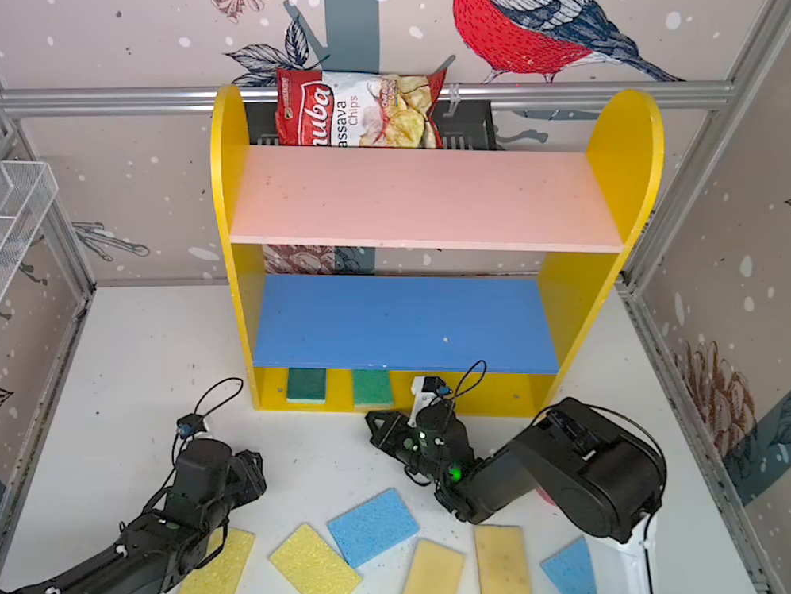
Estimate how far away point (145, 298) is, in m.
1.232
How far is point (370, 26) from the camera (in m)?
0.896
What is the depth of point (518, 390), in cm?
104.4
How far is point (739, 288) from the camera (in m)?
0.944
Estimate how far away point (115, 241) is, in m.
1.200
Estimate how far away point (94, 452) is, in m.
1.004
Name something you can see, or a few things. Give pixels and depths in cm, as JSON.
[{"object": "red cassava chips bag", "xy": [317, 108], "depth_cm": 87.6}, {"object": "tan sponge upright", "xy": [502, 574], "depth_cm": 83.7}, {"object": "black wire basket", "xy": [459, 124], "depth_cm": 92.8}]
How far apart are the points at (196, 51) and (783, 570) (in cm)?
121.3
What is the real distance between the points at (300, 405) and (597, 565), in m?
0.546
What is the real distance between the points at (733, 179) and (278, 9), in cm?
83.1
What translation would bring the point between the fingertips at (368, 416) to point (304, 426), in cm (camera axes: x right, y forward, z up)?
-11.2, 0.8, -1.9
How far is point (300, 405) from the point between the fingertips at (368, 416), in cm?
12.3
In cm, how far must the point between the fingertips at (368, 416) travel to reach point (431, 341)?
17.3
